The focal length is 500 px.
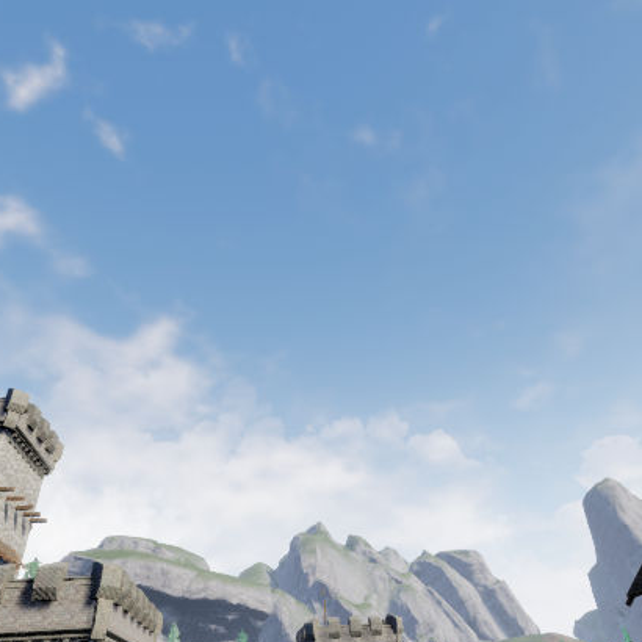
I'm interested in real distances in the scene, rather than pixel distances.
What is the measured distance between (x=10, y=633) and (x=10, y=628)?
0.26 metres

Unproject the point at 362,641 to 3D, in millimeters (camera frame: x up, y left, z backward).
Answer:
(-38131, -4934, -56040)

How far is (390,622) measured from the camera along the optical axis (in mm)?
57721

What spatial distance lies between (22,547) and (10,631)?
18.2 meters

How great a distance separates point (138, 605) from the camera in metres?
35.1

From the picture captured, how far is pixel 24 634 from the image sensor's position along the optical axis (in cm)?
2708

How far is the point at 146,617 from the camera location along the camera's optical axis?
3963 centimetres

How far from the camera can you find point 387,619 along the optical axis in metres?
60.0

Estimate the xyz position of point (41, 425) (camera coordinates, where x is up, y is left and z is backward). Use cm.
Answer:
(-976, 2536, -4527)

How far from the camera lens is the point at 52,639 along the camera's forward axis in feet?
89.3

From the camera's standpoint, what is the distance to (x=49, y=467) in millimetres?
47636

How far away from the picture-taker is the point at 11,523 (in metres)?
40.9

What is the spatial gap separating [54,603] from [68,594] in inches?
32.4

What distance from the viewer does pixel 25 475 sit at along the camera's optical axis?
43.6 meters

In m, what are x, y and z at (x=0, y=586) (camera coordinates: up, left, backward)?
(-15.47, 18.45, -27.96)
